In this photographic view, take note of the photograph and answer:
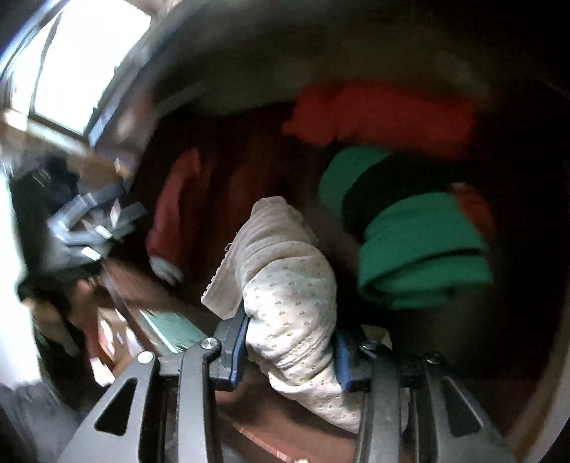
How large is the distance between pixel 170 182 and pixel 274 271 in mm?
174

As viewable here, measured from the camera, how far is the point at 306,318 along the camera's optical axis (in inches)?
3.03

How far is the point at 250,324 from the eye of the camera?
3.37 inches

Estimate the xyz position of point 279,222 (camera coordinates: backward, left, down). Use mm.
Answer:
(-108, 5, -11)

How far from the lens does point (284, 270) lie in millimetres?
87

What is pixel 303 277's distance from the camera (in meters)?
0.09

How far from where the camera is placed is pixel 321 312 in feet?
0.26

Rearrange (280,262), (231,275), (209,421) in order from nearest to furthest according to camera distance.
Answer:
(209,421), (280,262), (231,275)

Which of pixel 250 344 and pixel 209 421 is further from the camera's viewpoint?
pixel 250 344

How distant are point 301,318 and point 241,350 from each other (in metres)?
0.03

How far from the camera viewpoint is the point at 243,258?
10.4cm

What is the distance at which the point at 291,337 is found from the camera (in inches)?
2.88

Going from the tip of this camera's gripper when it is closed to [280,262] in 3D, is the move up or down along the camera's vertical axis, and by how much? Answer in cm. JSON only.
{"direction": "up", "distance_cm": 2.9}

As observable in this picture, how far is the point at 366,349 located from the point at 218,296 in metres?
0.09

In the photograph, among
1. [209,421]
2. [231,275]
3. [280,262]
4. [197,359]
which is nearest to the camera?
[209,421]

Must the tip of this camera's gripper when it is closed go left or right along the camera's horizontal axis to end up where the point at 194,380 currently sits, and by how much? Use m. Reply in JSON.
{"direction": "left", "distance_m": 0.030}

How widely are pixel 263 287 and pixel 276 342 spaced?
0.074 feet

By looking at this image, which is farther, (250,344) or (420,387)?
(250,344)

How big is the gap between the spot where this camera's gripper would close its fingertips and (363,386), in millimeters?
74

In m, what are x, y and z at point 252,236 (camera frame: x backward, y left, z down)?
(-0.107, 0.018, -0.004)

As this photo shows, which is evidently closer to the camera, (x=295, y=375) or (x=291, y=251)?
(x=295, y=375)

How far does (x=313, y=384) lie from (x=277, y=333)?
0.03 m

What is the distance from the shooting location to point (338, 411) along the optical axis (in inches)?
2.76

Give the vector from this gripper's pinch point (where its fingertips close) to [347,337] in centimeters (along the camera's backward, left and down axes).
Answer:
(4.8, -2.3, 0.0)

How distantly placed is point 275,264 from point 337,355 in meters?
0.04

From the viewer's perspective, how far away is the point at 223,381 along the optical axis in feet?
0.20

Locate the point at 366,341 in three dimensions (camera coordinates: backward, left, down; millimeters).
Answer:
(-76, -30, 37)
